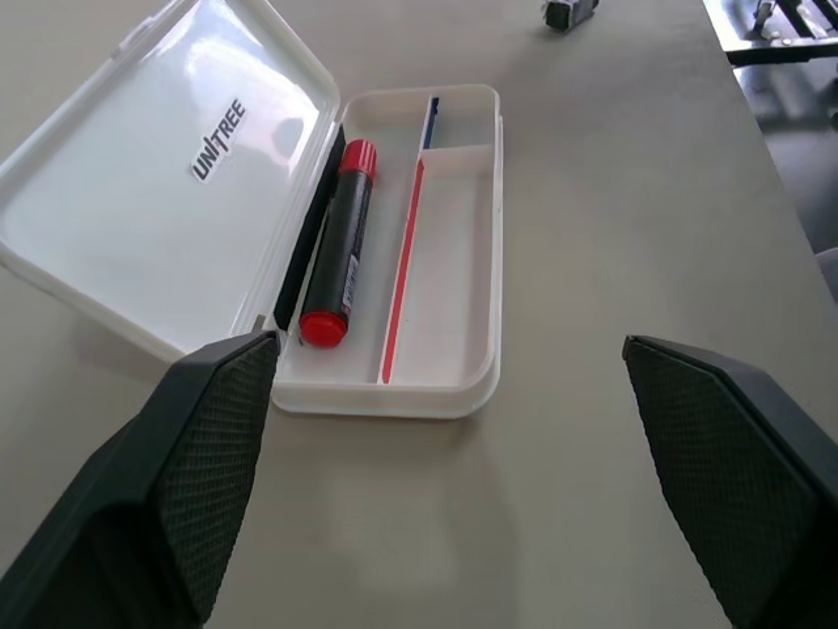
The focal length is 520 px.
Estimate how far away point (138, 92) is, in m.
0.188
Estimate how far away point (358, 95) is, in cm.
29.2
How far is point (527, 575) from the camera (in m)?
0.152
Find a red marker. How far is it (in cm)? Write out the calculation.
Pixel: (333, 249)
Opposite edges: (322, 240), (361, 247)
Span in pixels = √((361 - 322)² + (247 - 240)²) = 40 px
Real span ≈ 1.7 cm
Depth = focal length · real span / span in pixels = 520 · 1.7 / 40 = 22.1 cm
